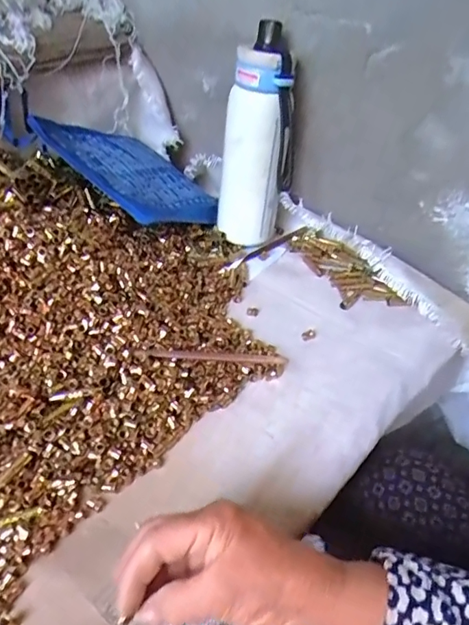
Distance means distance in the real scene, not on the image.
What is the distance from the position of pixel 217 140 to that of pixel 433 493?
0.492m

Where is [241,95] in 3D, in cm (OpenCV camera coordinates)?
(0.7, -21.9, 50.8)

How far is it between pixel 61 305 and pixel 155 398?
122mm

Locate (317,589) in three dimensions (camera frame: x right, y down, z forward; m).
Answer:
(0.044, 0.148, 0.269)

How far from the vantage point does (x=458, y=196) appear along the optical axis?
1.664 ft

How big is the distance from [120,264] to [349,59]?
28.7 centimetres

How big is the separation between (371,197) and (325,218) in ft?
0.185

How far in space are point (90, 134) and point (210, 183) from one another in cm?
16.7

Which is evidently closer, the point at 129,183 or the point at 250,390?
the point at 250,390

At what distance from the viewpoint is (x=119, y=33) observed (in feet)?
2.006

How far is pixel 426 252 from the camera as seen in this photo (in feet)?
1.837

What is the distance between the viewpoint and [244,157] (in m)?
0.557

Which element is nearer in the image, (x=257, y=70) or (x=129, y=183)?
(x=257, y=70)

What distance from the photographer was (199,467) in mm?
410

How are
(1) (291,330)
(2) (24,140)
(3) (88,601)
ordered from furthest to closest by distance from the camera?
(2) (24,140) > (1) (291,330) > (3) (88,601)

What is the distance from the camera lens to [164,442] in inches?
16.74

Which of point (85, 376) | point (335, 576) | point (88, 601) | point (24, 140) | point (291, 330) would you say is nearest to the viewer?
point (335, 576)

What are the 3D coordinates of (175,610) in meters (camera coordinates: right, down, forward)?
(-0.032, 0.160, 0.270)

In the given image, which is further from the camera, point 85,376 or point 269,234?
point 269,234

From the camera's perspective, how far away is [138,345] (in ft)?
1.506

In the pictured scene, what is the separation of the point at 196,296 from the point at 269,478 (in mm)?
218

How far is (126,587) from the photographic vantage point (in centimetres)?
27.6

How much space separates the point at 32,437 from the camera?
404 mm
